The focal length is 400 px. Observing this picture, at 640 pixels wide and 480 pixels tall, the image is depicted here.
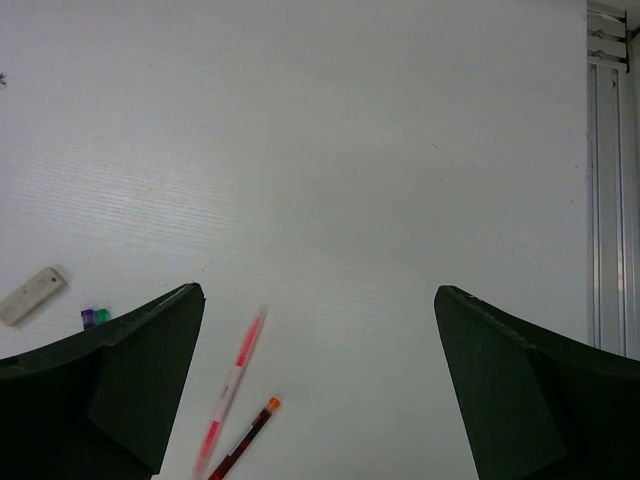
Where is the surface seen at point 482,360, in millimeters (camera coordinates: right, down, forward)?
(44, 33, 105)

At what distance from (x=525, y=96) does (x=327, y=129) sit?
0.232 metres

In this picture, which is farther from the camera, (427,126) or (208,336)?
(427,126)

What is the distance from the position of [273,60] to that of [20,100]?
9.62 inches

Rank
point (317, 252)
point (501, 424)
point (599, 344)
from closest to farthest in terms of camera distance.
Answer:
1. point (501, 424)
2. point (317, 252)
3. point (599, 344)

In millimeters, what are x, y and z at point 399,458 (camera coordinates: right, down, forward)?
(74, 196, 348)

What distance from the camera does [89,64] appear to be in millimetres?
382

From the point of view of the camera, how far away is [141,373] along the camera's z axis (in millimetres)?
101

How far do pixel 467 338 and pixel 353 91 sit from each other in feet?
1.142

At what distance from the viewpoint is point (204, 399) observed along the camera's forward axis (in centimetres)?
33.8

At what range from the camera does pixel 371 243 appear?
383mm

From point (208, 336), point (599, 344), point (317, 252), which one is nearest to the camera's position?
point (208, 336)

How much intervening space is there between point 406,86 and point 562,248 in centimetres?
23.7

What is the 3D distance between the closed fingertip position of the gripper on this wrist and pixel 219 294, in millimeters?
227

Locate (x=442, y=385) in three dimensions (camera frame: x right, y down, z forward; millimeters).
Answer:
(117, 137, 365)

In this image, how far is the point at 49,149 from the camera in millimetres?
362

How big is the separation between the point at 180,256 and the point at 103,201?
0.288 feet

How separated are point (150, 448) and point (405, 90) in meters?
0.406

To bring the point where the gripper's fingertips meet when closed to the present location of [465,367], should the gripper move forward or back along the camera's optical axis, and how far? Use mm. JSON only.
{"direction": "back", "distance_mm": 32}

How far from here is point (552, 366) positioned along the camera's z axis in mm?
73

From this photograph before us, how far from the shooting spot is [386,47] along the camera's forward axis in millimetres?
427

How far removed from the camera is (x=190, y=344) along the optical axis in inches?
5.43

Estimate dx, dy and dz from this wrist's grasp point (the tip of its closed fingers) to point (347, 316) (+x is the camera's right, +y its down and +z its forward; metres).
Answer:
(0.029, 0.052, 0.218)

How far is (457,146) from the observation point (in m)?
0.415

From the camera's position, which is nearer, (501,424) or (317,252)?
(501,424)

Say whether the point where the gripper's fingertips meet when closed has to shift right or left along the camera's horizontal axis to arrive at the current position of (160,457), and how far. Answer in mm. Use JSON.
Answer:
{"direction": "left", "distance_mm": 45}
